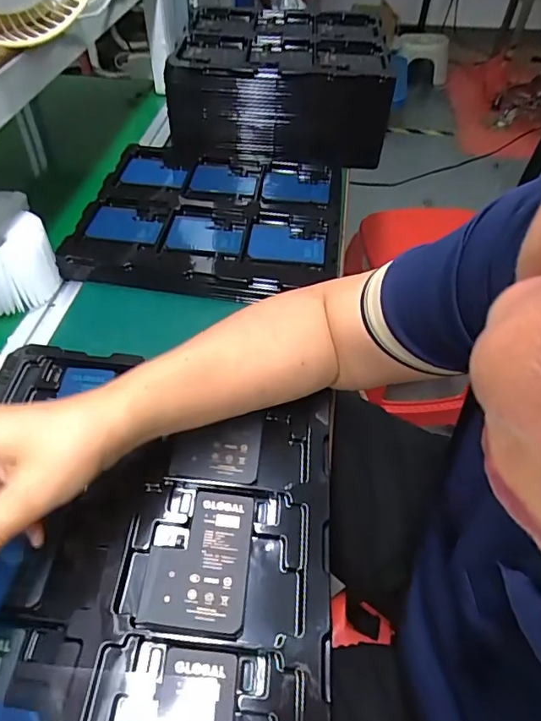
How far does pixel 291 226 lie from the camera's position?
1.993 feet

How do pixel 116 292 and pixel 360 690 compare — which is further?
pixel 116 292

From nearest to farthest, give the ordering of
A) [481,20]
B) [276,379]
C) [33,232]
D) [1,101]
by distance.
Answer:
[276,379] < [1,101] < [33,232] < [481,20]

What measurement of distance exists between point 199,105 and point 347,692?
0.720 meters

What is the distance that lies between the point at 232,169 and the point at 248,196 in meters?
0.066

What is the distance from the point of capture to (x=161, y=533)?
34.0cm

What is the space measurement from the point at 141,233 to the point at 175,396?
342 millimetres

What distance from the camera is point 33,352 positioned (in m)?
0.411

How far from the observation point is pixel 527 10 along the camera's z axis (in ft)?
6.390

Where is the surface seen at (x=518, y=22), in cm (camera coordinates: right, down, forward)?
(98.7, -135.2, 199.1)

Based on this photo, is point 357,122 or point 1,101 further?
point 357,122

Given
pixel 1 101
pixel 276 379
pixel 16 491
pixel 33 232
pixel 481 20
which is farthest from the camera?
pixel 481 20

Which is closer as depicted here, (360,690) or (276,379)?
(276,379)

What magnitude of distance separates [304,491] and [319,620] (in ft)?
0.276

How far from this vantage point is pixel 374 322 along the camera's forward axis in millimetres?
362

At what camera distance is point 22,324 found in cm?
51.5

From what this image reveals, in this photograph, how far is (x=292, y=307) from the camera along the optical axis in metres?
0.390

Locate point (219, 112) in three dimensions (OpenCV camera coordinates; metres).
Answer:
(-0.074, -0.353, 0.685)

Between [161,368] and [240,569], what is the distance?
143mm

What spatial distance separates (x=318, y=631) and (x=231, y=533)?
0.082 m

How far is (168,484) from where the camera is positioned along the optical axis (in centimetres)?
35.8

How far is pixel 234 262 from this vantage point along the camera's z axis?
557 mm

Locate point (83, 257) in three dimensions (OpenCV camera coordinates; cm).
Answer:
(-21.4, -11.8, 54.3)
